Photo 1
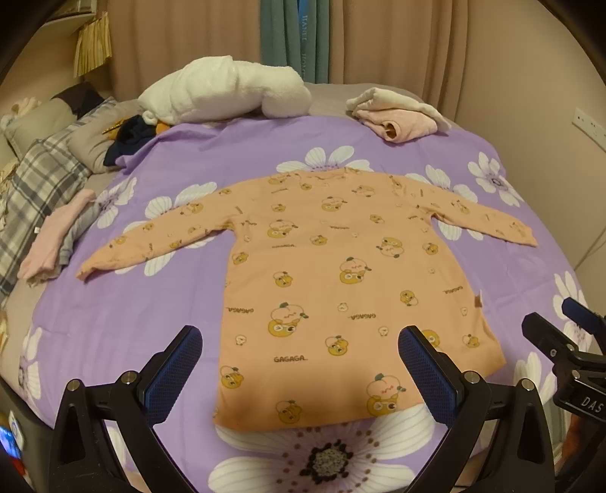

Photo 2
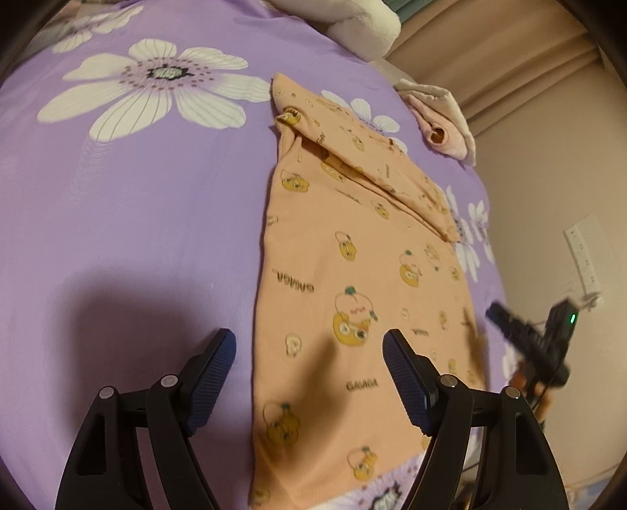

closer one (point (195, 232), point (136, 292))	Point (136, 292)
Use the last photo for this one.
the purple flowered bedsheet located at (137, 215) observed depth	0.107 m
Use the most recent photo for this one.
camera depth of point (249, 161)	0.173 m
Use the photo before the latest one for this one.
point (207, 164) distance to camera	0.524 m
